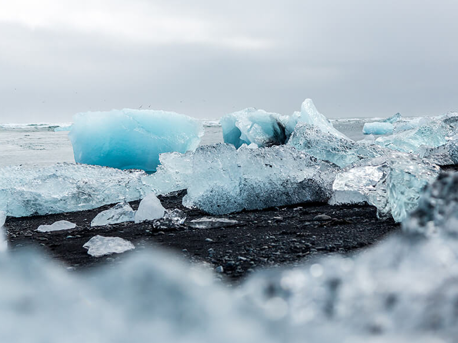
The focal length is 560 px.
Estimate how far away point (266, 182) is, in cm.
334.2
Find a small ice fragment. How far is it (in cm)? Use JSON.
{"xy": [107, 246], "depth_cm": 253.1}
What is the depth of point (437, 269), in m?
1.32
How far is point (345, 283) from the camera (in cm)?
132.9
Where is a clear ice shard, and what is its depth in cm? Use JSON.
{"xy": [50, 189], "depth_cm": 382.8}
